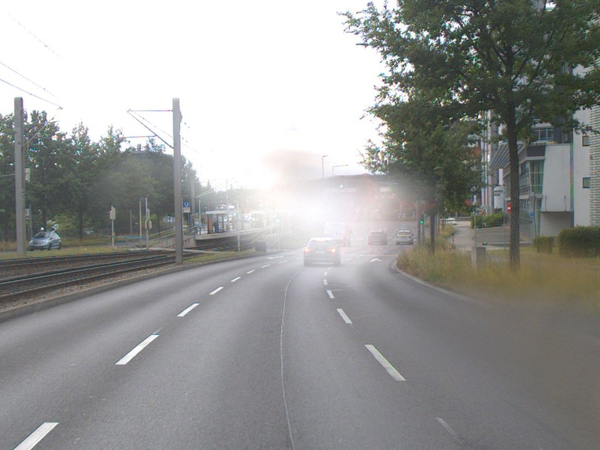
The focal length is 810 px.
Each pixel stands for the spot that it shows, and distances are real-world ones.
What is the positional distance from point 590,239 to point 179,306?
26047 mm

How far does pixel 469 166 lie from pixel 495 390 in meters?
28.8

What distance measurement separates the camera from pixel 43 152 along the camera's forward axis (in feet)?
254

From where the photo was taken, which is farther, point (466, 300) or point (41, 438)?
point (466, 300)

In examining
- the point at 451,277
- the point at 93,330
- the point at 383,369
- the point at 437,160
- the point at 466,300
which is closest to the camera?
the point at 383,369

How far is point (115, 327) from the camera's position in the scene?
1339 cm

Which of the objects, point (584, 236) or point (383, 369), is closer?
point (383, 369)

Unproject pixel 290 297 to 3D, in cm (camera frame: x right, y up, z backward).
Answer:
(-25, -175, -2035)

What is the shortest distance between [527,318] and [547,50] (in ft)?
22.5

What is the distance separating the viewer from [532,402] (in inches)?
305

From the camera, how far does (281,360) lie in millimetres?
10041

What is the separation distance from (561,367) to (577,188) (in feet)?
206

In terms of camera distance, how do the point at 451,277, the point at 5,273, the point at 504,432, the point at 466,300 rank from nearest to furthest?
the point at 504,432
the point at 466,300
the point at 451,277
the point at 5,273

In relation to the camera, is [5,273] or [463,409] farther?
[5,273]

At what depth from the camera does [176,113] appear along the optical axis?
38505 millimetres

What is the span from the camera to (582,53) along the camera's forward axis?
1844 centimetres

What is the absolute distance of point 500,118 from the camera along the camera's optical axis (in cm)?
2295

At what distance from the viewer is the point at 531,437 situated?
21.0 ft

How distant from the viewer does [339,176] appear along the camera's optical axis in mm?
64258

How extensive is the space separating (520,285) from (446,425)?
11965 mm

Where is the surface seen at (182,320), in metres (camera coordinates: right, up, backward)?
(-2.15, -1.67, -14.71)

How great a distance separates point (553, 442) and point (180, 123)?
33914 mm

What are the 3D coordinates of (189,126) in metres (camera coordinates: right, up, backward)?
(-5.79, 4.89, -42.15)
